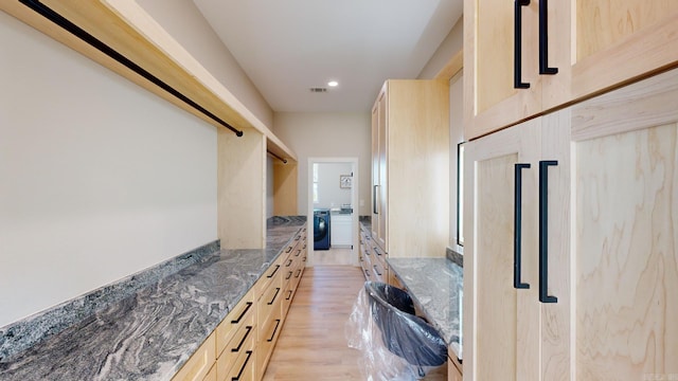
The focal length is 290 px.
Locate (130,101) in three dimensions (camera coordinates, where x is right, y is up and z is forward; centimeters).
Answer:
(-111, 48, 154)

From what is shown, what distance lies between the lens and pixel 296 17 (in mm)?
2402

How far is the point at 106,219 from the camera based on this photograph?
4.55ft

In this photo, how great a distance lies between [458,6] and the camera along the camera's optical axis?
2.24 metres

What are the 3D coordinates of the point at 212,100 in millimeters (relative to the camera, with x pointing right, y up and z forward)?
(-806, 577, 1828)

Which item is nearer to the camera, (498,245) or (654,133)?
(654,133)

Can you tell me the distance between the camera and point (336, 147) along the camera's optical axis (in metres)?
5.34

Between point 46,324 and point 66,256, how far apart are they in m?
0.26

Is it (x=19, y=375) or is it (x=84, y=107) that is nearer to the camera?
(x=19, y=375)

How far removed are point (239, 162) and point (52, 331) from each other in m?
1.79

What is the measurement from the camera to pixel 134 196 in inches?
62.1

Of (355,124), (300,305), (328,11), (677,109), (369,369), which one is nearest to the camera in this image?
(677,109)

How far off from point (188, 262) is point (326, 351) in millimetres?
1426

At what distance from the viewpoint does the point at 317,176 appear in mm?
8047

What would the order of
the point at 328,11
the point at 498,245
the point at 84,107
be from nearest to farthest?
the point at 498,245 → the point at 84,107 → the point at 328,11

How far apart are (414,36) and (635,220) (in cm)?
271

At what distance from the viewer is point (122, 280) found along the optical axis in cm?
146

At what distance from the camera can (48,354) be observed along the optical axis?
3.20 ft

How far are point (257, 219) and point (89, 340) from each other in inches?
64.2

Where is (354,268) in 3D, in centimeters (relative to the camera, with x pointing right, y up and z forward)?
(28, -142, 522)

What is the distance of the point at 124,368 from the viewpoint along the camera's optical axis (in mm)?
893

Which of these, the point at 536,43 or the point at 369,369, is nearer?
the point at 536,43

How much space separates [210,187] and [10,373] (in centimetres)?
176
